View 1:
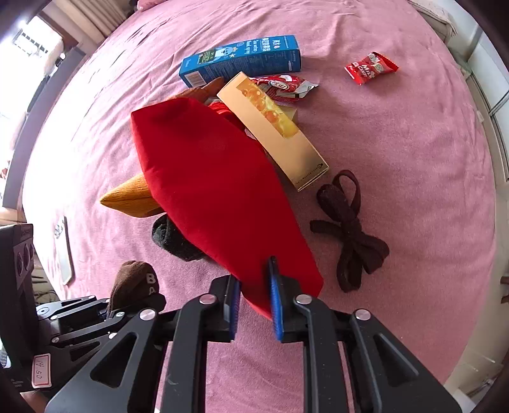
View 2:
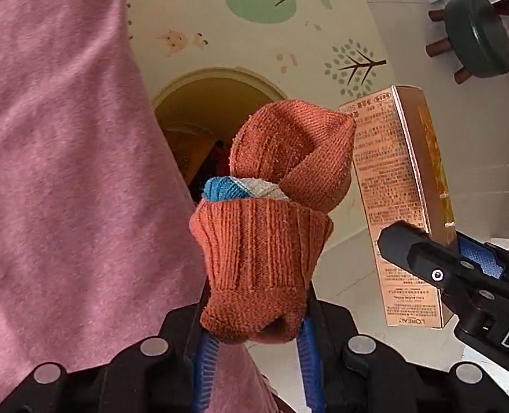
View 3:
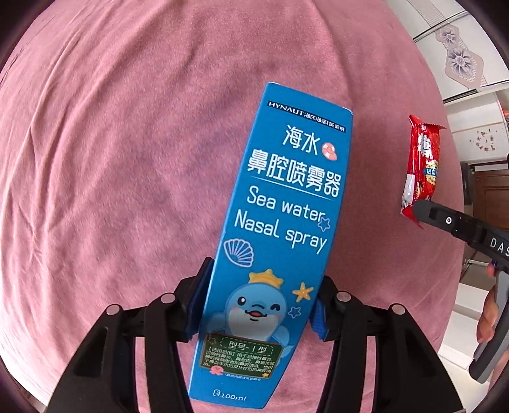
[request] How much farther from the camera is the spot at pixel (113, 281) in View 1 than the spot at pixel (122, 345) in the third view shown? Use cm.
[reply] 18.6 centimeters.
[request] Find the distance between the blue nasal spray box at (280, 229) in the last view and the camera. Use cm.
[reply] ~7.5 centimeters.
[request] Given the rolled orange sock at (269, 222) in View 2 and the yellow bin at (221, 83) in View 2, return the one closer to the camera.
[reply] The rolled orange sock.
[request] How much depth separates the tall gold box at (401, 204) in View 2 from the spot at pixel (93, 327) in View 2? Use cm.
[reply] ~2.6 centimeters.
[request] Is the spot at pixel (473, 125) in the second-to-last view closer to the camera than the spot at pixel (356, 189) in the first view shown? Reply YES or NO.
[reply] NO.
